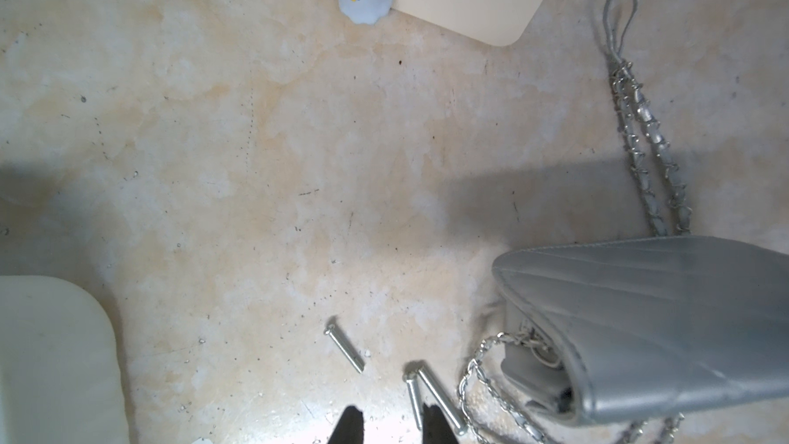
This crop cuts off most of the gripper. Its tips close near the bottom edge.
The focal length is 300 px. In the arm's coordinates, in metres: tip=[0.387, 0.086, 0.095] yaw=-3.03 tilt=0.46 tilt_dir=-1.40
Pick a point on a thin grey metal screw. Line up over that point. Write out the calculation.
Thin grey metal screw: at (334, 330)
Spot straight below the gripper: (381, 346)
Offset right in the picture ≈ -0.028 m
Offset up in the picture ≈ 0.008 m
Picture right, in the arm's axes = (cos(yaw), sin(yaw)) = (cos(-3.03), sin(-3.03)) = (-0.994, -0.111)
Picture up, in the arm's axes = (-sin(yaw), cos(yaw)) = (0.111, -0.994)
Move = offset right × picture right + offset up × picture up = -0.028 × (-0.994, -0.111) + 0.008 × (0.111, -0.994) = (0.029, -0.005) m
New position = tip + move = (0.387, 0.086) + (0.029, -0.005) = (0.416, 0.081) m
Length of the move = √(0.029² + (-0.005)²) = 0.029 m
Lined up already (within 0.02 m)? 0.029 ≥ 0.02, so no
